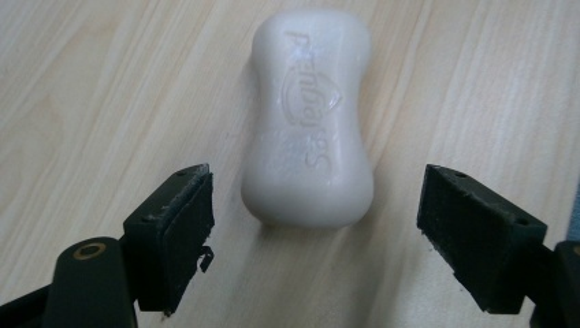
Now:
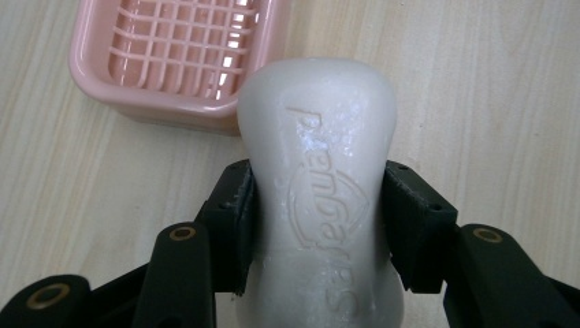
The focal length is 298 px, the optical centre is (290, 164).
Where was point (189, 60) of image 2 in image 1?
out of view
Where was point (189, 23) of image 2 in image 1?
out of view
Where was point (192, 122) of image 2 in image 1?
out of view
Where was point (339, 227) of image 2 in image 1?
moved
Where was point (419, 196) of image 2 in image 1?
on the gripper
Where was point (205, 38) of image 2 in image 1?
out of view
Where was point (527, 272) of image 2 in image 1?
on the gripper
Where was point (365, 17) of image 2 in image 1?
out of view
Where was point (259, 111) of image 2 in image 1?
moved
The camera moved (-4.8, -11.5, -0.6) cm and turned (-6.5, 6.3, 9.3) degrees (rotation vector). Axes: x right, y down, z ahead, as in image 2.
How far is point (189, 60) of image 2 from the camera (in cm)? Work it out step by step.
In image 1: out of view, so can't triangulate
Estimated depth ≈ 14.1 cm
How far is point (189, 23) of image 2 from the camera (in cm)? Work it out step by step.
In image 1: out of view, so can't triangulate
Estimated depth ≈ 14.2 cm
